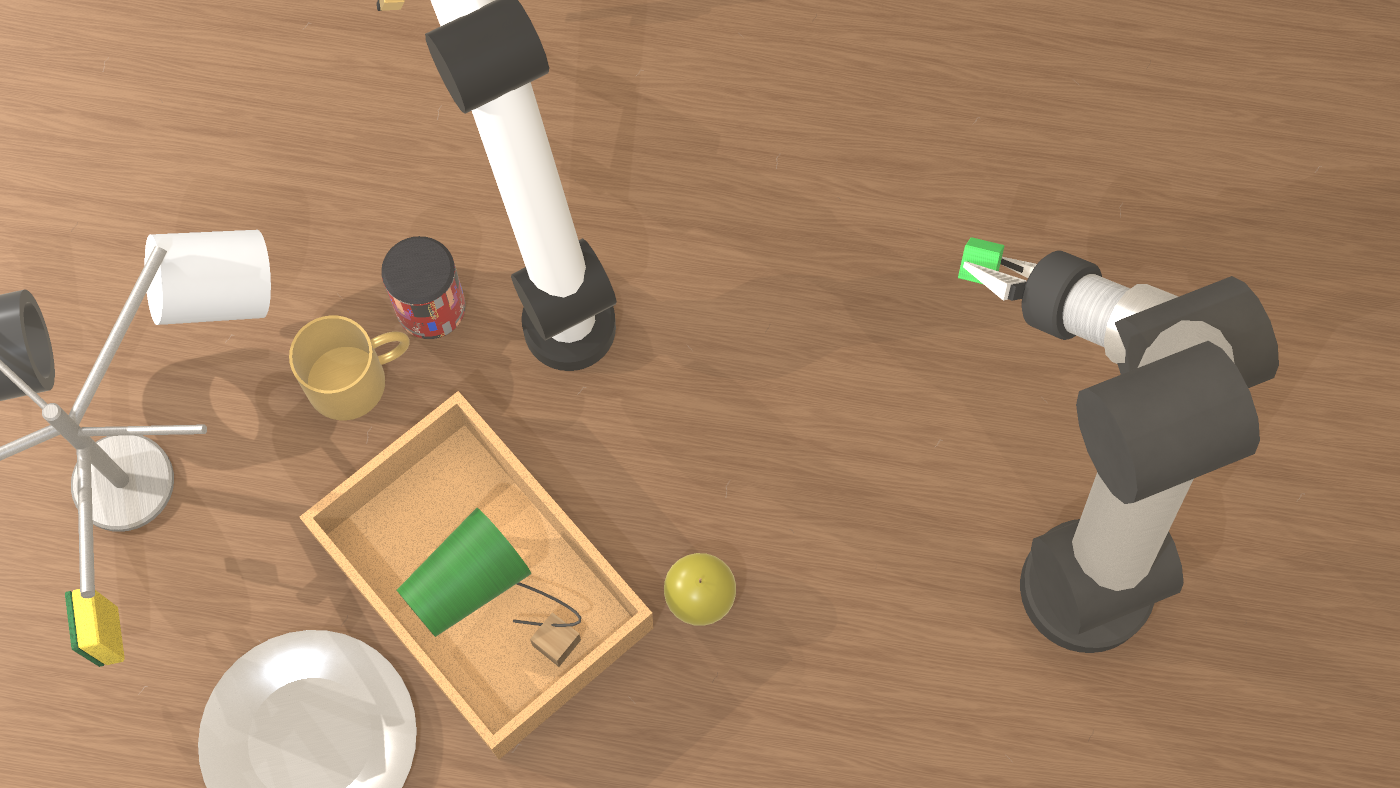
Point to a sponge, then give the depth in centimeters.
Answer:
[94, 628], 171.6 centimeters

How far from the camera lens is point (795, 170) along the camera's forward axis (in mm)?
2070

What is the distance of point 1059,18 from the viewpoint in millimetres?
2133

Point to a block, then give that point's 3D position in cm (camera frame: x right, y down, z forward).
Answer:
[555,640], at (-14.2, 24.3, 186.4)

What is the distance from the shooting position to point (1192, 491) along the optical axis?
1.959m

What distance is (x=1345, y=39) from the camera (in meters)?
2.128

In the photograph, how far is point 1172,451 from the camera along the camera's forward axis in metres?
1.485

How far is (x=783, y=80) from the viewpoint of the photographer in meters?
2.104

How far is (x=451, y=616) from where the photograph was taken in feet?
6.002

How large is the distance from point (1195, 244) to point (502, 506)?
795mm

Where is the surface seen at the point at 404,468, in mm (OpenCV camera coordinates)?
(-303, 76, 1942)

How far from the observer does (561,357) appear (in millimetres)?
1961

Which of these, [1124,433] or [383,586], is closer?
[1124,433]

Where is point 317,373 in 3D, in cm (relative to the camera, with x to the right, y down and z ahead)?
(-40.1, -2.1, 198.5)

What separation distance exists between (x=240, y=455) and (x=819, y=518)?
60.2 cm

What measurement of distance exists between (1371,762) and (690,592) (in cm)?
69.4

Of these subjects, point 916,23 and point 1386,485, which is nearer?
point 1386,485

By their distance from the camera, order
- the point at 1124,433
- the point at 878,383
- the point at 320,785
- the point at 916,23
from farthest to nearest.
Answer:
the point at 916,23 > the point at 878,383 > the point at 320,785 > the point at 1124,433

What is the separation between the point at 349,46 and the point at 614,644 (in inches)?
29.78
